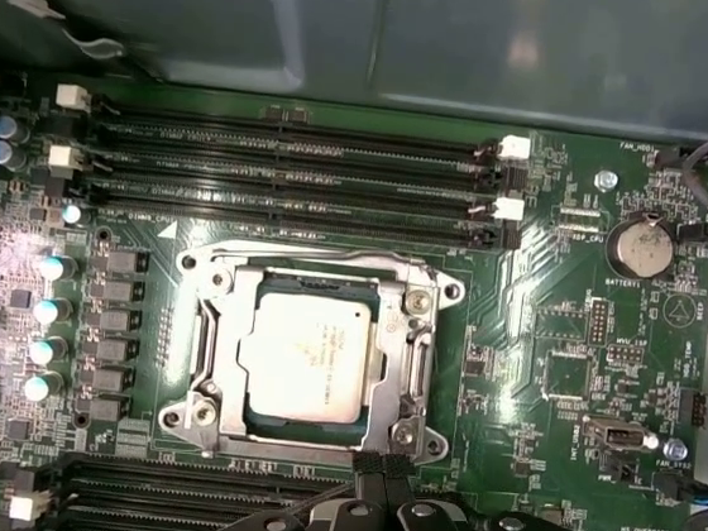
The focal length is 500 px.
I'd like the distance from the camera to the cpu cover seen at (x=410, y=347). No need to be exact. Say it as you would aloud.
seven inches

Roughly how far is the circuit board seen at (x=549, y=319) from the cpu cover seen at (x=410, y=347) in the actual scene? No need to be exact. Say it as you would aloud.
two inches

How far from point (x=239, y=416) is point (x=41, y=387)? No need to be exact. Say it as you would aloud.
three inches

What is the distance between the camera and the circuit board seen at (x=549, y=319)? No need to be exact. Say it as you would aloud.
seven inches

